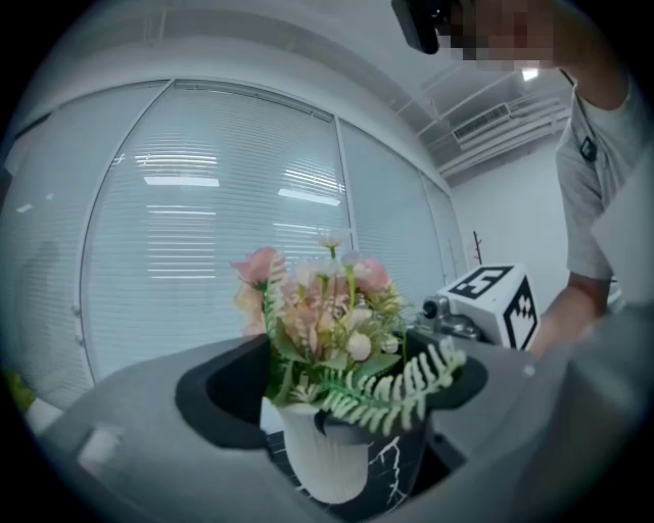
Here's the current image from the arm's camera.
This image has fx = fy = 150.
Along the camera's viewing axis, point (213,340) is 15.1 in out.
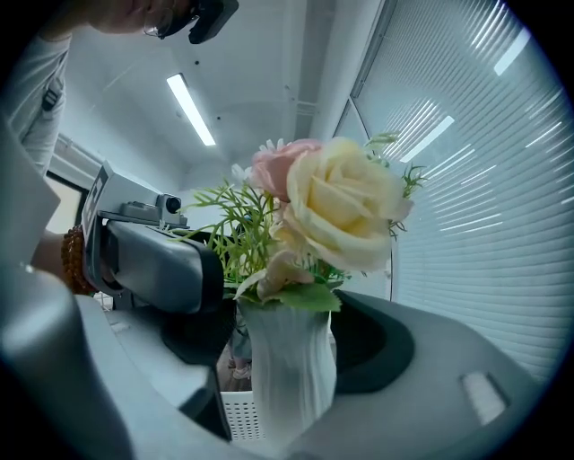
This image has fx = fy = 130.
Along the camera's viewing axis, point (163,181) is 94.4 in out.
